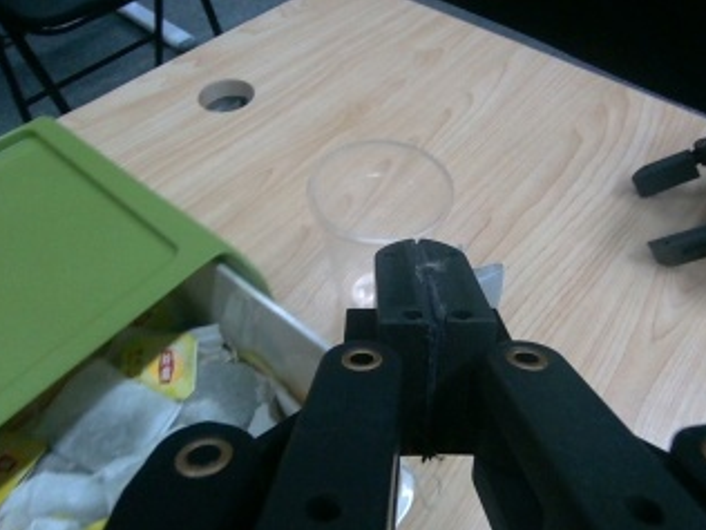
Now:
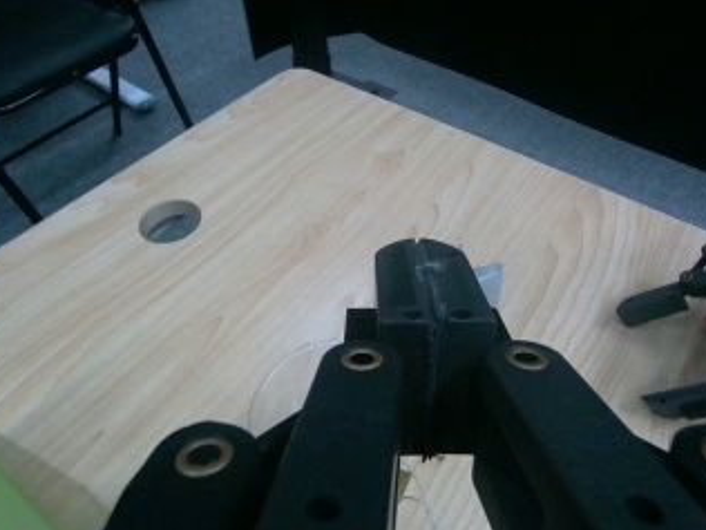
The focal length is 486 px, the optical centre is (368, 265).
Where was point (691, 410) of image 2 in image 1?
[692, 252]
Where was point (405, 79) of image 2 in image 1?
hidden
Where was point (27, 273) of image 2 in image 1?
[101, 129]
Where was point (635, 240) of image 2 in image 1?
[657, 130]
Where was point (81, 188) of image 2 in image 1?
hidden
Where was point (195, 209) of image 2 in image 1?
[248, 87]
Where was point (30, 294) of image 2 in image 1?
[104, 144]
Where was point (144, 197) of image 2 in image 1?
[202, 76]
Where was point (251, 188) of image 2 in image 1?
[299, 73]
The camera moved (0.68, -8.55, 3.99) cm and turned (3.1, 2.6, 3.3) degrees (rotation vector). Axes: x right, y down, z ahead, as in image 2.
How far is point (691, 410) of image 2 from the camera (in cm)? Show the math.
In image 1: (692, 252)
Lens distortion: small
Corrected for the turn = (692, 252) rotated by (-3.1, -2.6, -3.3) degrees = (660, 261)
Parallax in y = 261 − 410 = -149 px
Pixels from centre = 261 − 265 = -4 px
Depth = (focal length × move down − pixels from centre × move ahead) ÷ parallax = (486 × (-8.55) − (-4) × 3.99) ÷ (-149) = (-4155.3 − (-15.96)) ÷ (-149) = -4139.34 ÷ (-149) = 27.8 cm
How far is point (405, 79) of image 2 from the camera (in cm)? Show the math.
In image 1: hidden, so can't triangulate
Depth by eye ≈ 164.4 cm
